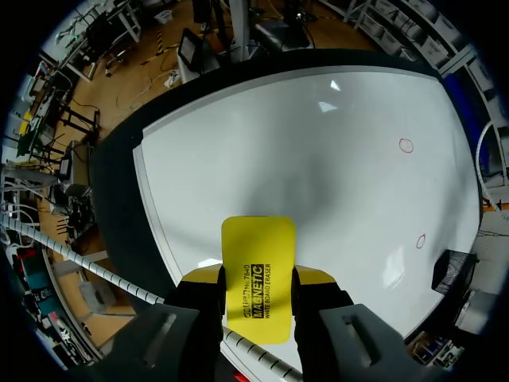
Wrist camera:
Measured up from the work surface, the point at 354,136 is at 0.0 cm.
